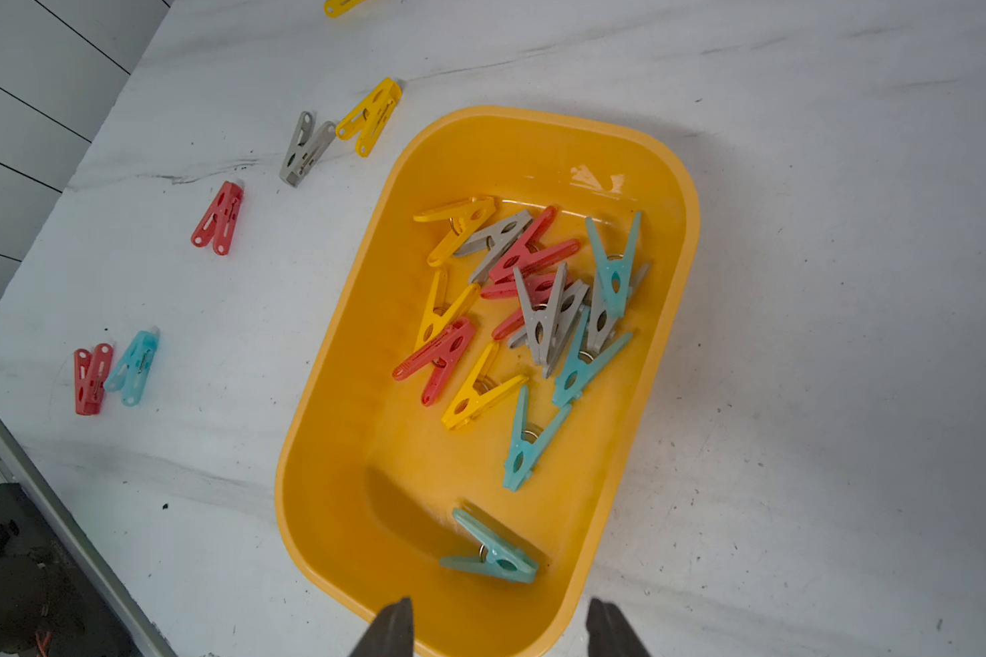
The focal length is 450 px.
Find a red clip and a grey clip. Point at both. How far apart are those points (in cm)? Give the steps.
Red clip: at (218, 217), depth: about 36.3 cm
Grey clip: at (305, 148), depth: about 35.3 cm
Offset in the image plane: about 8.9 cm
Depth offset = 36.3 - 35.3 = 1.0 cm
Straight-line distance = sqrt(offset in the image plane^2 + depth offset^2) = sqrt(8.9^2 + 1.0^2) = 9.0 cm
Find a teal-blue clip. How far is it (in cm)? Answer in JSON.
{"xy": [132, 368], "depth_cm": 36.2}
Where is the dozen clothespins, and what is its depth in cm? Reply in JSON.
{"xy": [540, 298], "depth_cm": 26.4}
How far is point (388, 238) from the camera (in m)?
0.256
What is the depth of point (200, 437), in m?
0.342
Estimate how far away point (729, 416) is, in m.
0.239
